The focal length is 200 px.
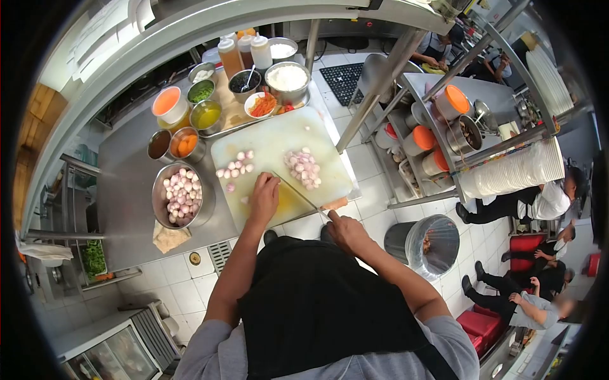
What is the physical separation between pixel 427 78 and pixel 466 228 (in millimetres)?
1455

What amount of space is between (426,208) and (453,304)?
115.6 centimetres

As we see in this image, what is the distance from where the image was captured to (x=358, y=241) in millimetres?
453

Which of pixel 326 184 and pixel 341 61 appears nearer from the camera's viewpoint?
pixel 326 184

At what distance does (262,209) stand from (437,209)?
5.295 ft

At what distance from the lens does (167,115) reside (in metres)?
0.460

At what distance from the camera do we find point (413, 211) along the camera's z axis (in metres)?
1.448

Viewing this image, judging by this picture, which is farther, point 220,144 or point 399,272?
point 220,144

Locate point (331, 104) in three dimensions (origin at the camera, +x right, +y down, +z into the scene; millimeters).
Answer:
(197, -828, 1538)

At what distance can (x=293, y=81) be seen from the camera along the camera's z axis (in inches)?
21.74

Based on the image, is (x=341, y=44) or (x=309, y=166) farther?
(x=341, y=44)

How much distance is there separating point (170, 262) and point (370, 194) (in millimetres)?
1750

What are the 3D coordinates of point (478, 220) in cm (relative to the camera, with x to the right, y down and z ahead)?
(174.5, 20.5, 141.8)

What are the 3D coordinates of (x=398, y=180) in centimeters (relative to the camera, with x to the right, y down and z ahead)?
(66.2, -14.6, 132.0)

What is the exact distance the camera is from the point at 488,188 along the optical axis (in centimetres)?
50.5

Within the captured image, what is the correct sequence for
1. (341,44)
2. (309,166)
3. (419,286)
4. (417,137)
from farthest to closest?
(341,44) → (417,137) → (309,166) → (419,286)

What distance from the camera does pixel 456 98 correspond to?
0.552 metres

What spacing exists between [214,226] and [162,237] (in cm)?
19.2

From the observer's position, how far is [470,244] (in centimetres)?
139.1

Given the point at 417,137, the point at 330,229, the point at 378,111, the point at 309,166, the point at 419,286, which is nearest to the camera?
the point at 419,286

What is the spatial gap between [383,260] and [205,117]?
0.707m

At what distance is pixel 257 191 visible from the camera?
514 mm

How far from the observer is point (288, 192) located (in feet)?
1.896
